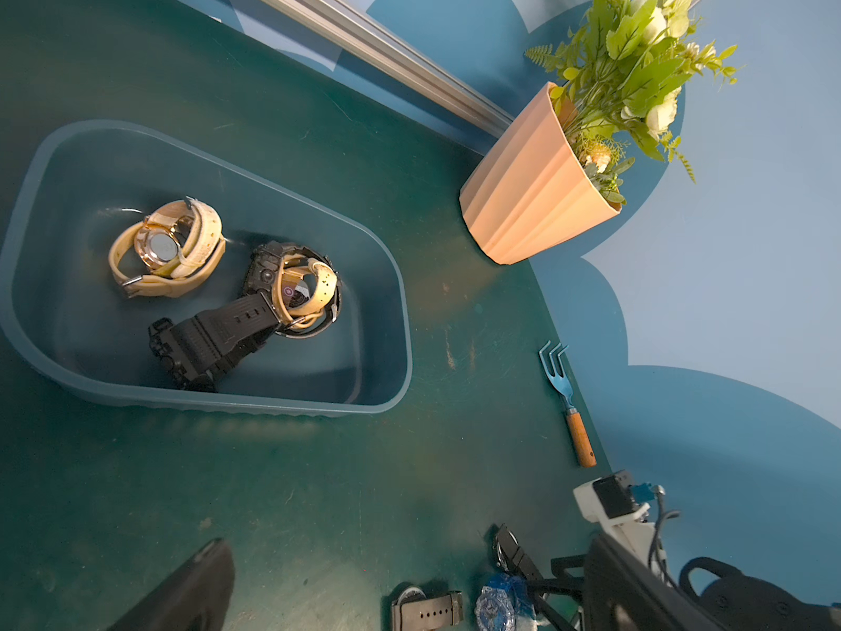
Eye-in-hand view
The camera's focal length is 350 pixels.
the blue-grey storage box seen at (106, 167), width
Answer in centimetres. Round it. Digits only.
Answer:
16
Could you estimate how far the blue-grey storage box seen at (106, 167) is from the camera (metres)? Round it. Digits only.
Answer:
0.22
